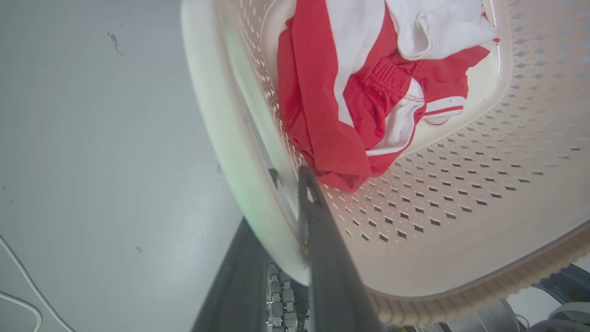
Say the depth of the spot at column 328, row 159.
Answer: It's about 7.4 in away.
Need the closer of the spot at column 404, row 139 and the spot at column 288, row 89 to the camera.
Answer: The spot at column 288, row 89 is nearer the lens.
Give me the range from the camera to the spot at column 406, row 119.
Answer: Roughly 8.4 in.
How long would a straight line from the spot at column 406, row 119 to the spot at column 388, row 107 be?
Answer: Around 1.1 in.
